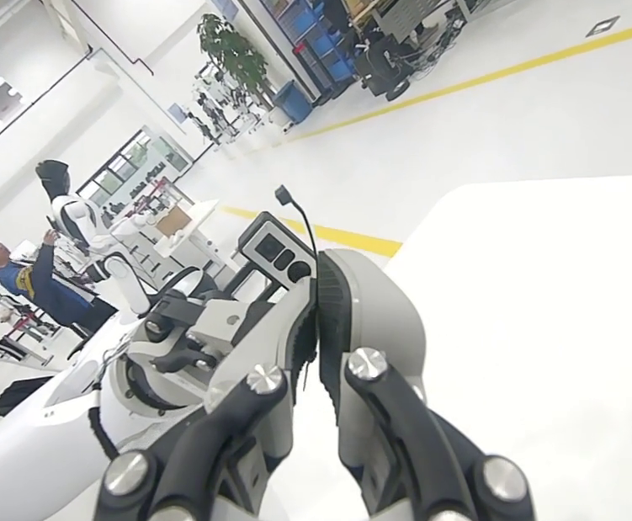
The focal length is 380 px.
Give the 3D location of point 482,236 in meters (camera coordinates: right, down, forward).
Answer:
(0.257, -0.034, 0.578)

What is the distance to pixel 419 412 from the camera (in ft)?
0.237

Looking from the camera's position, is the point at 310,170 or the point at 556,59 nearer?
the point at 556,59

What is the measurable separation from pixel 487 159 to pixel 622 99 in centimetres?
55.8

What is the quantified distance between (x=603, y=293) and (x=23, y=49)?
757.7 cm

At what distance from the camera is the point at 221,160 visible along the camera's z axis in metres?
6.533

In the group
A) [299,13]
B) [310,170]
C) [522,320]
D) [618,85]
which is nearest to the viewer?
[522,320]

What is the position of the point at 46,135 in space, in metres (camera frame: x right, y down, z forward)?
(-4.082, -1.879, 5.741)

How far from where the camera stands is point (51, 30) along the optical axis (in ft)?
18.846

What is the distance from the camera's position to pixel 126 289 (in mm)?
2801

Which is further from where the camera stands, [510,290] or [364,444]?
[510,290]

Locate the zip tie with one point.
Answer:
(302, 220)

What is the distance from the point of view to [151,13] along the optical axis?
606.0cm

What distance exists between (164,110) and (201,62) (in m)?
0.995

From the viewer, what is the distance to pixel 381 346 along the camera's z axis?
9.4 cm

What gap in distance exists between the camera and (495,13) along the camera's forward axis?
3364 mm

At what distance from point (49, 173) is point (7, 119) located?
4.346m

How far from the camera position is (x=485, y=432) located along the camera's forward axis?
1.230ft
